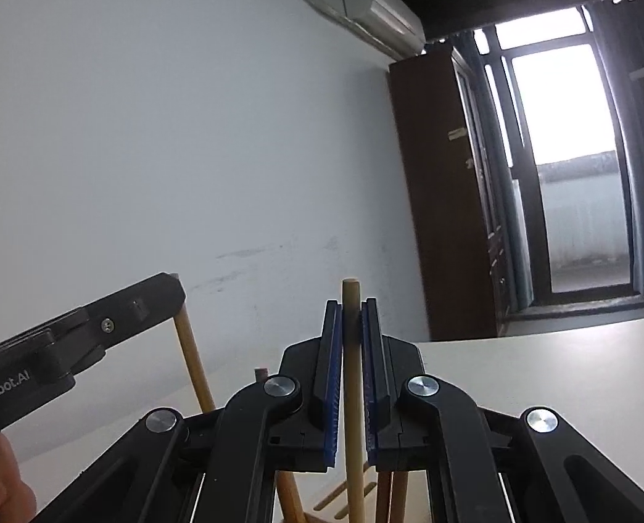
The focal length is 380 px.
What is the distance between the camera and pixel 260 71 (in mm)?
1201

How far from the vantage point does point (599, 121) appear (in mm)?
2210

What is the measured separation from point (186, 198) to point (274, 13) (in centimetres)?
88.9

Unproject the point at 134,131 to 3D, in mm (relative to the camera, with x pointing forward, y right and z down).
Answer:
(817, -474, -308)

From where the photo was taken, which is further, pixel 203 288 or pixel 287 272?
pixel 287 272

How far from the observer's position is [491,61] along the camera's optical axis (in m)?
2.619

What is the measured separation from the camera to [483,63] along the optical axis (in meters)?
2.620

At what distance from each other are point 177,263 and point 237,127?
475 millimetres

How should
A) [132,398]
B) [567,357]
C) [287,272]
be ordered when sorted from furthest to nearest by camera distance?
1. [287,272]
2. [132,398]
3. [567,357]

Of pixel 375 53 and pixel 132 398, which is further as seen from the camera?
pixel 375 53

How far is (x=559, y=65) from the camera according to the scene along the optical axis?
2.289 metres

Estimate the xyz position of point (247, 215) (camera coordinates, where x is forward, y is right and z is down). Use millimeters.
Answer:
(1134, -230, -137)

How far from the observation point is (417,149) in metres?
2.077

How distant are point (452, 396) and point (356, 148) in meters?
1.737

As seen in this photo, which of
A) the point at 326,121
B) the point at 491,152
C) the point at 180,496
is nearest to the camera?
the point at 180,496

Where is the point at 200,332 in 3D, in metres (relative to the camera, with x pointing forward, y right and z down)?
(0.960, -0.325, 0.191)

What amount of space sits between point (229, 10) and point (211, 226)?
2.491 ft

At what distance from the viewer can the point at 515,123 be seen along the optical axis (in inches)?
102.95

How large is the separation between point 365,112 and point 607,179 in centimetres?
207.4

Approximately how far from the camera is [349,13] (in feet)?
5.623

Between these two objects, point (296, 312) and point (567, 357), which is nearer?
point (567, 357)

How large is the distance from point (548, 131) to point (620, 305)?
1.509m

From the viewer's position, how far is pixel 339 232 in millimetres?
1547
